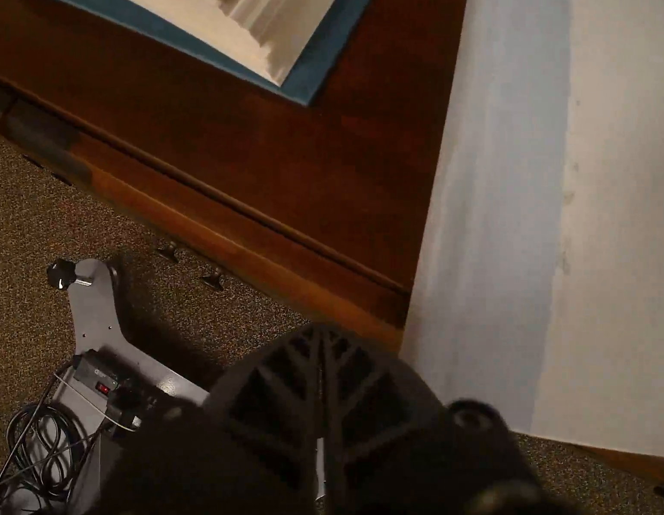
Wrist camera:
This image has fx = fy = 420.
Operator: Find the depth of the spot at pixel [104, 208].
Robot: 95.6 cm
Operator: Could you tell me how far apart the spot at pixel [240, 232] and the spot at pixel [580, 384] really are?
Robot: 12.6 cm
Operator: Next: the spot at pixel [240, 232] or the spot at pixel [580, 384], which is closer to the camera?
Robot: The spot at pixel [580, 384]
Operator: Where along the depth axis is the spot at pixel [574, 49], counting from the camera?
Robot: 14.1 cm
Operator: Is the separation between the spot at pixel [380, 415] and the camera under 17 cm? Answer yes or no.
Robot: Yes
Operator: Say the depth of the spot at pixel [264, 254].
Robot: 16.0 cm
